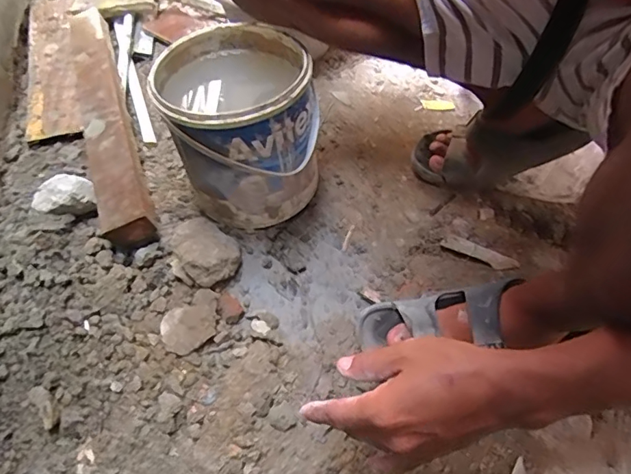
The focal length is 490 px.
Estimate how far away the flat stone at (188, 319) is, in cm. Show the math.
Edge pixels: (162, 340), (217, 301)
Real size ~ 8.0 cm
Size in pixels = sqrt((217 - 162)**2 + (340 - 301)**2) = 67 px
Distance = focal length * real size / size in pixels = 490 * 8.0 / 67 = 58.5 cm
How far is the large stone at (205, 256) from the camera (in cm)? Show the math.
Edge pixels: (172, 252), (241, 252)
Real size ~ 8.7 cm
Size in pixels = 241 - 172 = 69 px
Distance = focal length * real size / size in pixels = 490 * 8.7 / 69 = 61.8 cm
